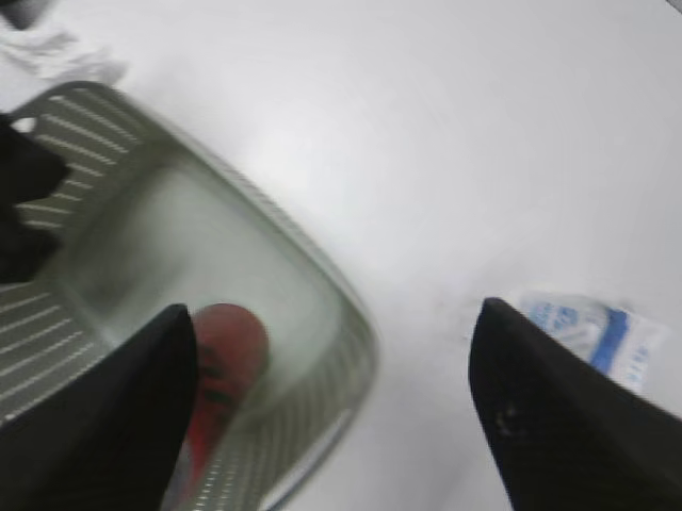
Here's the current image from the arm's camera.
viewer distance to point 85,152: 32.8cm.
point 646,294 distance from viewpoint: 37.1cm.
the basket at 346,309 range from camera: 36.5cm.
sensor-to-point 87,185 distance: 34.2cm.
